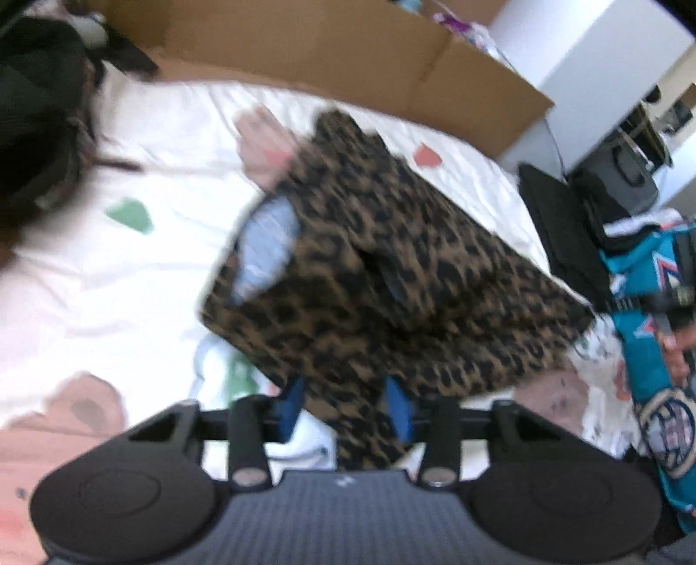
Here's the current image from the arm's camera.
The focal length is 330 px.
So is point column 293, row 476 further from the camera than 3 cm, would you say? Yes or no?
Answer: Yes
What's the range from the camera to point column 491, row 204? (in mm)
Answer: 503 mm
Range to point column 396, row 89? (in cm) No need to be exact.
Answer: 51 cm
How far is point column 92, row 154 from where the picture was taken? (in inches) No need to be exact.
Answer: 10 in
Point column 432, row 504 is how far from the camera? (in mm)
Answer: 52 mm
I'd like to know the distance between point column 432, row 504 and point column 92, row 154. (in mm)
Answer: 454 mm
